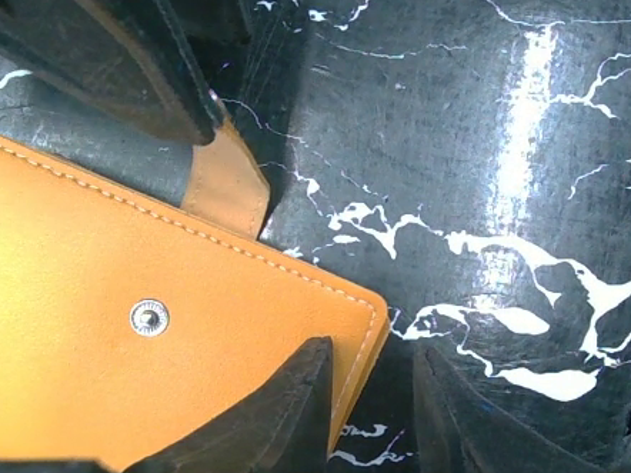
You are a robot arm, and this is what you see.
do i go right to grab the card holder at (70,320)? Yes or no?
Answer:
No.
